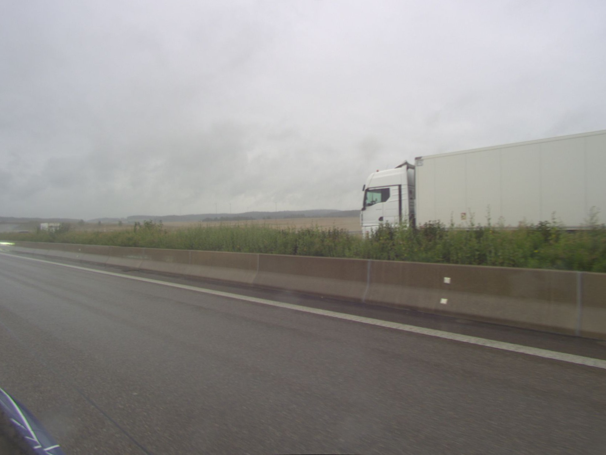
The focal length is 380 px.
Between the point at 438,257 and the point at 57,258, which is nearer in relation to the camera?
the point at 438,257

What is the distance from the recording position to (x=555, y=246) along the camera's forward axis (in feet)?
19.0

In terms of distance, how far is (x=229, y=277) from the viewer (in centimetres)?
1057

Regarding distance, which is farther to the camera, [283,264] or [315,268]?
[283,264]

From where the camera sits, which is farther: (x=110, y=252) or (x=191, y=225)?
(x=110, y=252)

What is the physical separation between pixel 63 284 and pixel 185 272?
3471 millimetres

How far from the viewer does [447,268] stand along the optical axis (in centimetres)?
635

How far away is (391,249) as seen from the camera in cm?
774

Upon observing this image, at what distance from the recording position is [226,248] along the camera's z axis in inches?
462

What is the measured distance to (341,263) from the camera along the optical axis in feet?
26.2

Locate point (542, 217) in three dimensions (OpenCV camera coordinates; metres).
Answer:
(7.77, -0.33, 11.92)

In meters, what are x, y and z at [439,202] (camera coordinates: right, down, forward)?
(5.28, -0.94, 14.32)

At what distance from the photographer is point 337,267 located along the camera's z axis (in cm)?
804

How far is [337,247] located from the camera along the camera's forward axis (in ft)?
29.3

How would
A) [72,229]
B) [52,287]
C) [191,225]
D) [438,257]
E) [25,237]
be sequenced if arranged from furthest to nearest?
[25,237] → [72,229] → [191,225] → [52,287] → [438,257]

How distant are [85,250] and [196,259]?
10986mm

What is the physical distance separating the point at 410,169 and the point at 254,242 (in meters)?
7.63

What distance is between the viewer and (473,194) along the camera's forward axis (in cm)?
1334

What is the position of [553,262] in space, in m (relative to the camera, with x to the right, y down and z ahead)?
(3.79, 0.51, 5.54)

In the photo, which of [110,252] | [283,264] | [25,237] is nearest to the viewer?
[283,264]

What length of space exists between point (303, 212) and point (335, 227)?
108cm

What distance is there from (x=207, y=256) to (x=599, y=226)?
11.7 meters

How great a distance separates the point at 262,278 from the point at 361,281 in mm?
3025
